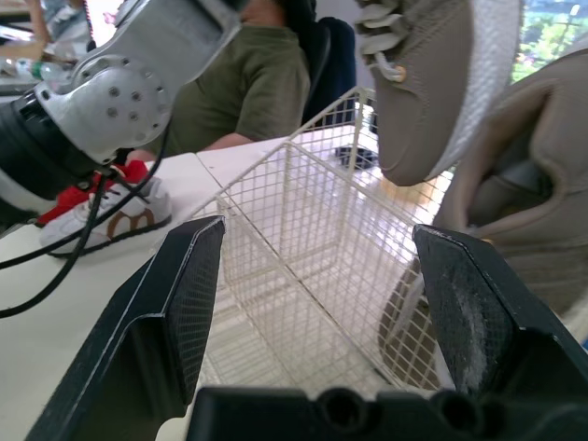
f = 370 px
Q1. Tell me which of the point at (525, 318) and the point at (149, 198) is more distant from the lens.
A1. The point at (149, 198) sits farther back.

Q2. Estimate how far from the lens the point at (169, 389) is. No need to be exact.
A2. The depth is 66 mm.

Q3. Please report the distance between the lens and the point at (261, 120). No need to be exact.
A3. Maybe 855 mm.

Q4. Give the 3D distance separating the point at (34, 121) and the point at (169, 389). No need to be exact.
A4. Somewhere around 201 mm.

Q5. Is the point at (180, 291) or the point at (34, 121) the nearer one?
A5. The point at (180, 291) is closest.

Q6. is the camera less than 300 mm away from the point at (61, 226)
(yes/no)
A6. no

